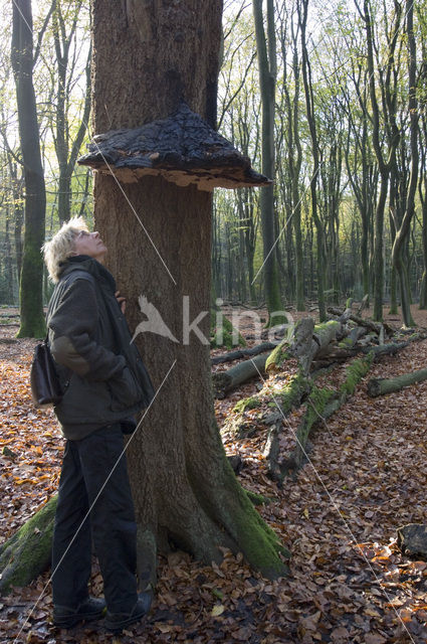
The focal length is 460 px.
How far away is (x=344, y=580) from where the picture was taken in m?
3.33

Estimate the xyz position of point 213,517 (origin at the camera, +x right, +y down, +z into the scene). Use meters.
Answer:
(0.00, 1.48, 3.49)

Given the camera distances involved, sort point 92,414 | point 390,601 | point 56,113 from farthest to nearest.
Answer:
point 56,113, point 390,601, point 92,414

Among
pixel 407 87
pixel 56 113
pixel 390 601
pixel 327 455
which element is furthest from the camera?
pixel 407 87

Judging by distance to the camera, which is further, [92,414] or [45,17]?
[45,17]

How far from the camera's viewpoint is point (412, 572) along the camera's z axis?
11.3 ft

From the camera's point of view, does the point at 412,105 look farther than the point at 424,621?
Yes

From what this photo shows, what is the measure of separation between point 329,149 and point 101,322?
1101 inches

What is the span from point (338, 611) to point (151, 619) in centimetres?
119

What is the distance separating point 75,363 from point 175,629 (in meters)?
1.67

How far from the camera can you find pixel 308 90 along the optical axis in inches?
604

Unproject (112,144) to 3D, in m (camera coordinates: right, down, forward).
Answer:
(-0.60, -1.04, 2.70)

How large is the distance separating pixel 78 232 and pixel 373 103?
14.6 meters

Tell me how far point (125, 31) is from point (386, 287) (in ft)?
161

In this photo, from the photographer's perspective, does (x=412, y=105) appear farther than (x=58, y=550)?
Yes

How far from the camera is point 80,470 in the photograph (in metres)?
2.78

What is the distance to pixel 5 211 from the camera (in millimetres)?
31922

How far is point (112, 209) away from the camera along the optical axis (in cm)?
309

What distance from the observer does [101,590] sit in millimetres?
3008

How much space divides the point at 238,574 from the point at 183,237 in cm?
237

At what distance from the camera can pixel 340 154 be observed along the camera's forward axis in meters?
25.8

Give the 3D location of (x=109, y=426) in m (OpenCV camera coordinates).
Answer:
(-0.60, 0.60, 2.65)

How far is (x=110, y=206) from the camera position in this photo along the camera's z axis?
3.10 meters
